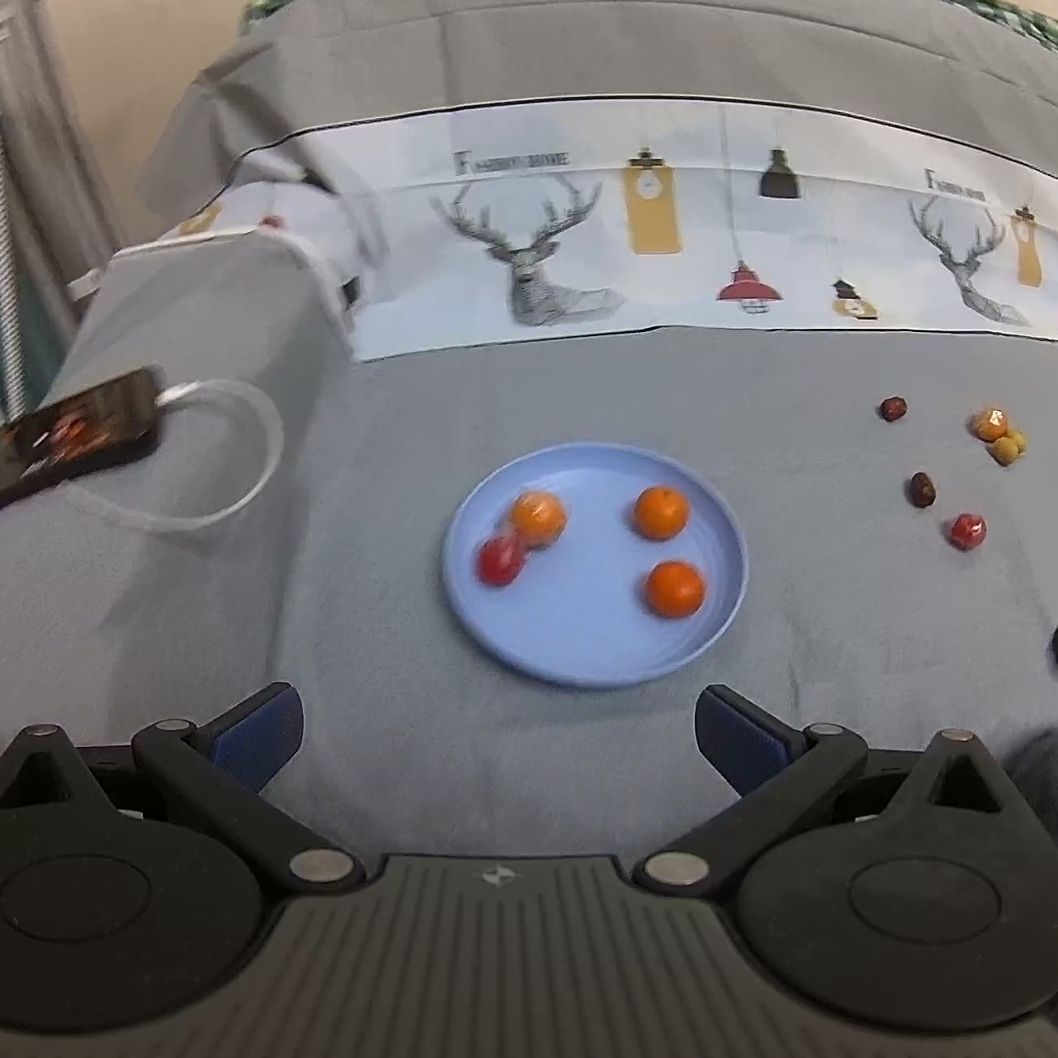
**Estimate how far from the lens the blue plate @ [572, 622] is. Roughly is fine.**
39 centimeters

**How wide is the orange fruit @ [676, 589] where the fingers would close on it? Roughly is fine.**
4 centimeters

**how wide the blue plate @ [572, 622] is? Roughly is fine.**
20 centimeters

